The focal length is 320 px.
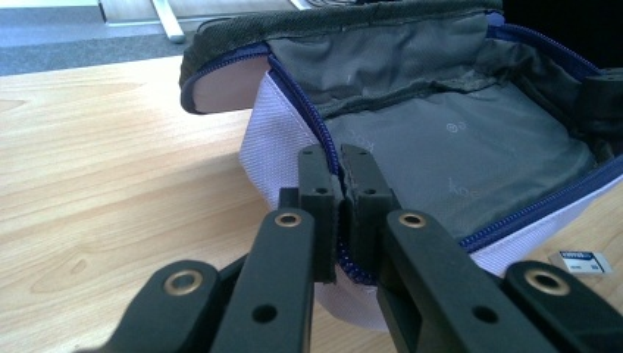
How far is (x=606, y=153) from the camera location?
0.185 metres

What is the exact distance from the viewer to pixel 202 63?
140mm

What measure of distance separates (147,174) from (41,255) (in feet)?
0.261

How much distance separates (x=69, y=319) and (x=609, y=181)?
280mm

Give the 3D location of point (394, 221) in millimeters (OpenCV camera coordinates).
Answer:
(19, 10, 71)

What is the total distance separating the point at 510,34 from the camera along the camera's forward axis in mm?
205

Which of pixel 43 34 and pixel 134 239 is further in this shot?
pixel 43 34

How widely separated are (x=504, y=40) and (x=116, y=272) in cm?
28.7

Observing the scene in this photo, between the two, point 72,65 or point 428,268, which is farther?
point 72,65

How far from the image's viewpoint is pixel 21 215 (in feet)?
0.663

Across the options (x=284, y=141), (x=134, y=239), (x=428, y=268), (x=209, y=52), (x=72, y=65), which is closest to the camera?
(x=428, y=268)

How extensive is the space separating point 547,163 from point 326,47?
137 mm

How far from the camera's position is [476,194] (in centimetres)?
14.4

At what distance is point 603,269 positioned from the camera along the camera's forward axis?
10.34 inches

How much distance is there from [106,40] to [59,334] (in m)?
1.519

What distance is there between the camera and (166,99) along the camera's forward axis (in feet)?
0.962

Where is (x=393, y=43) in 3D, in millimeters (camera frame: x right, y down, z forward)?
(45, -72, 173)

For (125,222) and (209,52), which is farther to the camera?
(125,222)

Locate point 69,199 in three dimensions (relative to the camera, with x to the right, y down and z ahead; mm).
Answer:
(-164, 16, 215)

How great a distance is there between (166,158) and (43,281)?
0.362 feet

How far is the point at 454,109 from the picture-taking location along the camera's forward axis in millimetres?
187

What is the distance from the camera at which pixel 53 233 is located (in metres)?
0.199

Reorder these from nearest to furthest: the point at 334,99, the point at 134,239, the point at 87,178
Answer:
the point at 334,99 → the point at 134,239 → the point at 87,178
